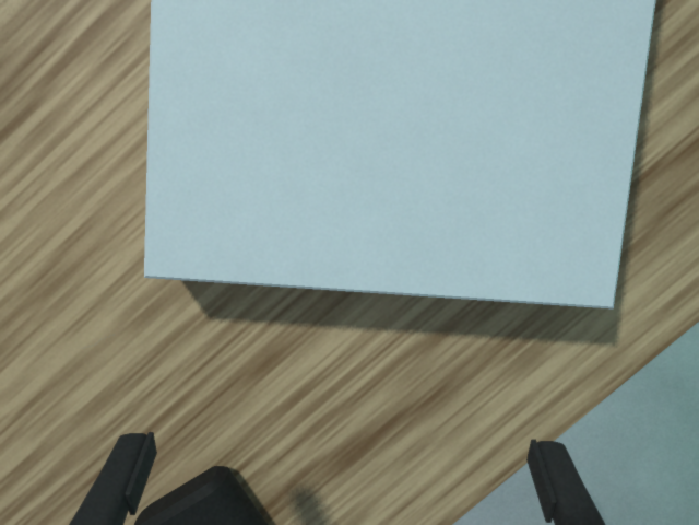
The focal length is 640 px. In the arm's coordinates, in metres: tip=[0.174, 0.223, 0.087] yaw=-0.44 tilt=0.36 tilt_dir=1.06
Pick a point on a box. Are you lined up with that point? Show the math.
Box: at (395, 144)
Where the gripper would land: (338, 351)
Offset right in the picture ≈ 0.015 m
Offset up in the picture ≈ 0.068 m
Picture right, in the arm's axes = (cos(yaw), sin(yaw)) = (cos(-0.44), sin(-0.44)) = (0.905, -0.426)
Picture up, in the arm's axes = (-sin(yaw), cos(yaw)) = (0.426, 0.905)
Move = offset right × picture right + offset up × picture up = 0.015 × (0.905, -0.426) + 0.068 × (0.426, 0.905) = (0.043, 0.055) m
Target = tip + move = (0.174, 0.223) + (0.043, 0.055) = (0.217, 0.278) m
Distance to move = √(0.043² + 0.055²) = 0.070 m
Lined up (within 0.02 m)? 0.070 ≥ 0.02, so no
